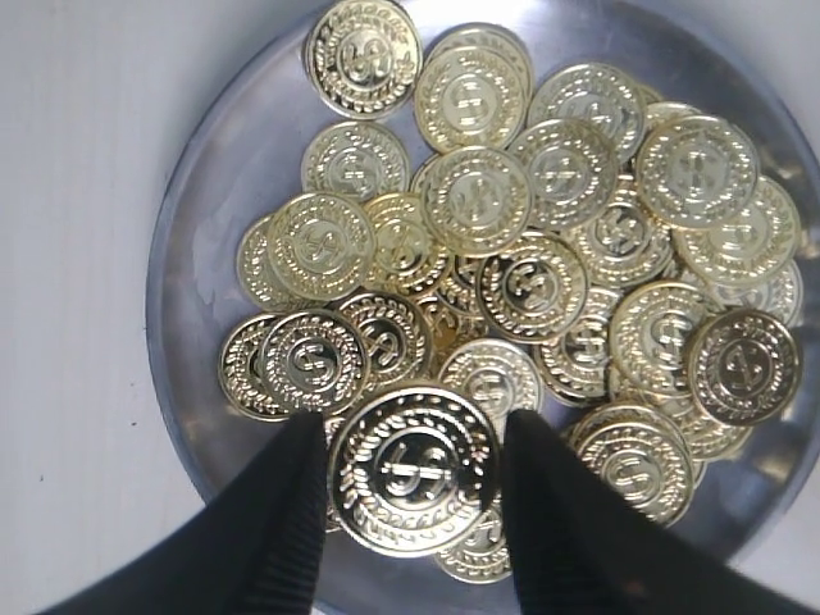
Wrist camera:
Operator: What lateral and vertical jog brings the TCP onto the line toward the silver plate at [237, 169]? Measure in centimeters. Roughly is fine. Write numbers in words.
Robot: five centimetres to the left; four centimetres up
Operator: Does the TCP fall short of the silver plate after 20 centimetres along its heading? Yes or no?
Robot: no
Operator: What's the left-right and up-down distance between where the gripper is pointing and the gold coin at [363, 48]? Measure in centimeters. Roughly is fine. Write numbers in words.
Robot: one centimetre to the left; seven centimetres up
